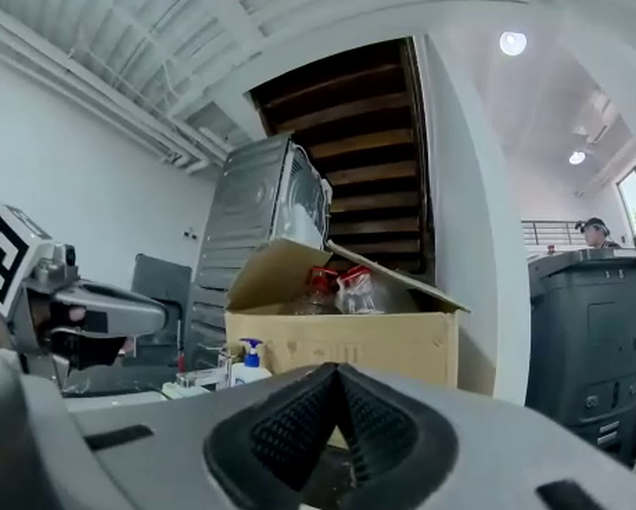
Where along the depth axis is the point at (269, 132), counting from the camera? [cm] 168.3 cm.
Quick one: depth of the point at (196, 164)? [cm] 214.1 cm.
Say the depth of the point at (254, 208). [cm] 95.4 cm.
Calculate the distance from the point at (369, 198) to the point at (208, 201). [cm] 208.3 cm.
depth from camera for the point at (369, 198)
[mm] 1901 mm.
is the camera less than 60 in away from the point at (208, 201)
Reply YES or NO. NO.
